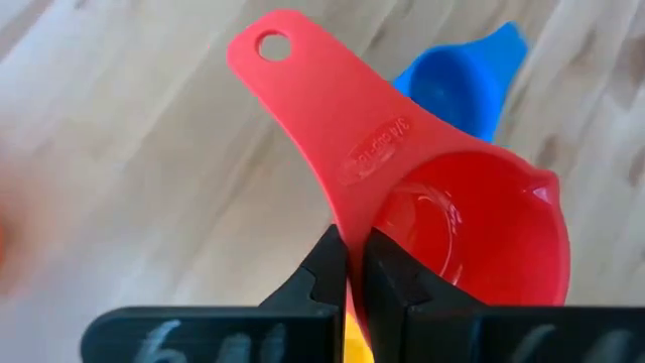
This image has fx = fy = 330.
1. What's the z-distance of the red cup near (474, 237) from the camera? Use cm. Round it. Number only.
12
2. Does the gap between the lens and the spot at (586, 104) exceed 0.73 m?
No
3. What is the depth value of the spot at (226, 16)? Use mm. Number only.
228
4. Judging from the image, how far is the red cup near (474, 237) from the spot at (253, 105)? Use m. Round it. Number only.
0.17
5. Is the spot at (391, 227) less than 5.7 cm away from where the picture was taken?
No
